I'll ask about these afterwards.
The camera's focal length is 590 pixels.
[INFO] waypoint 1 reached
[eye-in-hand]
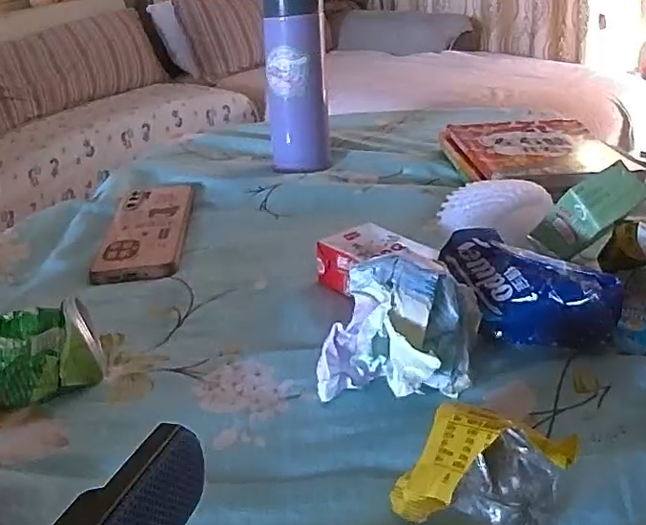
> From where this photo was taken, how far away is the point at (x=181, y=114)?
around 154.4 centimeters
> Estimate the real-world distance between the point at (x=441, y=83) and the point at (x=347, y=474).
around 141.1 centimeters
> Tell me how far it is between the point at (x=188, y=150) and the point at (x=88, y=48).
around 146.7 centimeters
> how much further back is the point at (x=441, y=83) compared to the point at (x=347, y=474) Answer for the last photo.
around 125.6 centimeters
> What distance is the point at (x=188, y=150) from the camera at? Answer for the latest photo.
around 70.5 centimeters
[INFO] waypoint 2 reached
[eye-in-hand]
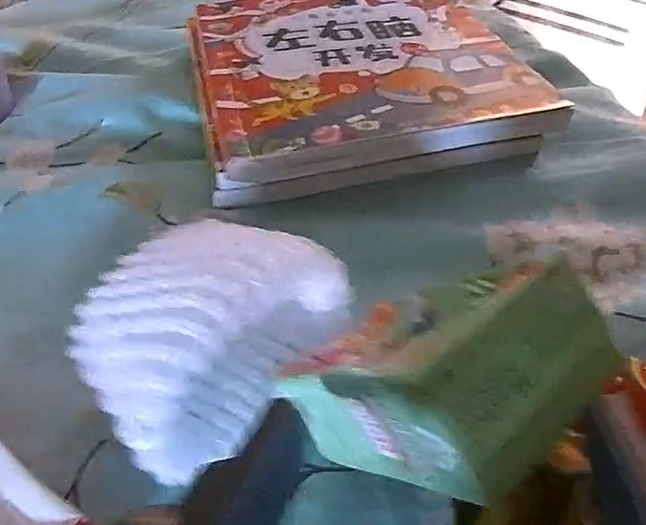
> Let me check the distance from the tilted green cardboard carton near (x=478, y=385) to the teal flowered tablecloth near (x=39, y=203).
around 22.1 centimeters
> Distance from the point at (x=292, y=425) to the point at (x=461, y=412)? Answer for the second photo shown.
around 3.2 centimeters
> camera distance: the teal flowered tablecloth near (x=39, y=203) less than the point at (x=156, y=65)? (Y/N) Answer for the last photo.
Y
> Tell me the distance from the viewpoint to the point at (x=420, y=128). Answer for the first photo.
around 71.5 centimeters
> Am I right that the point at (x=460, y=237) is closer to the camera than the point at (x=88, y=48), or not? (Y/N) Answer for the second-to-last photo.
Y
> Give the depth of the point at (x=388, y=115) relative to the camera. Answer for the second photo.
around 23.7 centimeters
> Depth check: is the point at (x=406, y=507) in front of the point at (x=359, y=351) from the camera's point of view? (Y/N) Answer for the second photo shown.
N
